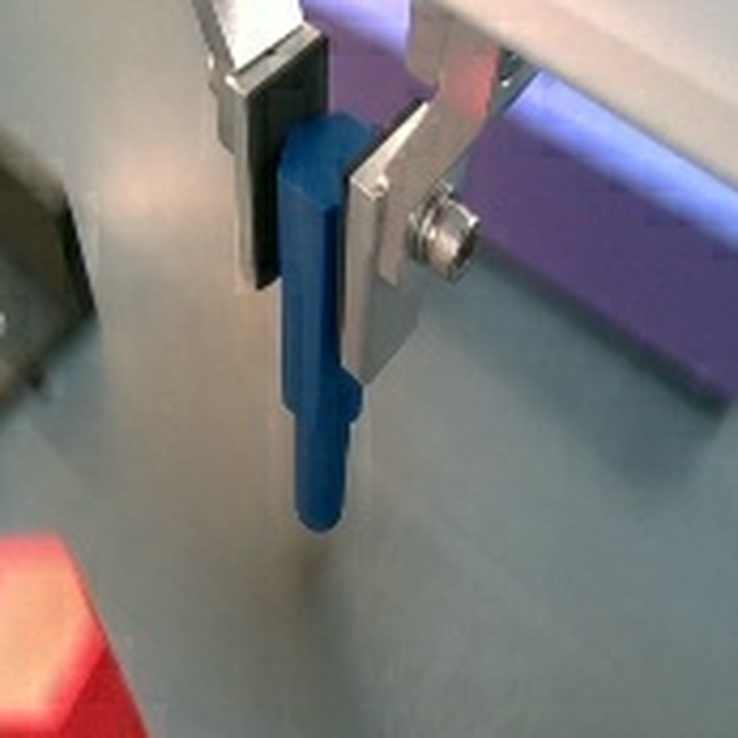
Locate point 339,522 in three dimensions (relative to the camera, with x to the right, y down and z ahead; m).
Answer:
(-0.010, 0.038, 0.219)

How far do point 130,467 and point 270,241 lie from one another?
4.19 inches

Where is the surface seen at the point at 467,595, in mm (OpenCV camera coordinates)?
(31, 54, 212)

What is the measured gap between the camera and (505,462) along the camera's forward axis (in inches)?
9.35

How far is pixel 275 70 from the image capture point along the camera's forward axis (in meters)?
0.129

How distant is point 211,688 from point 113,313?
0.122 metres

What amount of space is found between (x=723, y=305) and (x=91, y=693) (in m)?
0.217

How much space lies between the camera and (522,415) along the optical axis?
248 mm

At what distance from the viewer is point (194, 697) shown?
0.187 meters

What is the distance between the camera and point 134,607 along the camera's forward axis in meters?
0.198

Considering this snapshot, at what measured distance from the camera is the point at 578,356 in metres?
0.264

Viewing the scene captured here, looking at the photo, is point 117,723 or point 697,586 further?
point 697,586

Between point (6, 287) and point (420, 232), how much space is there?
0.659 ft

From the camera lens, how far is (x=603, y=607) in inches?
8.46

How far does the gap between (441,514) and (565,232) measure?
94 mm

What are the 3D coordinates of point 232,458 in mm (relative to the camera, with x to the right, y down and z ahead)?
(-48, 24, 228)

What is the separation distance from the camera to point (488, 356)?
26.0 centimetres

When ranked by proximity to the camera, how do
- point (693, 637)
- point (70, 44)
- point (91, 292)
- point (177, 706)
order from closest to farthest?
point (177, 706), point (693, 637), point (91, 292), point (70, 44)

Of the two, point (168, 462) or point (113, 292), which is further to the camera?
point (113, 292)

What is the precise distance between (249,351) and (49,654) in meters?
0.164

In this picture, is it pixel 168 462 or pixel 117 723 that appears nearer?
pixel 117 723

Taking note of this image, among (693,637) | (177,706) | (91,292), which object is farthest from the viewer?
(91,292)

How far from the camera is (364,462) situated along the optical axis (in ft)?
0.761
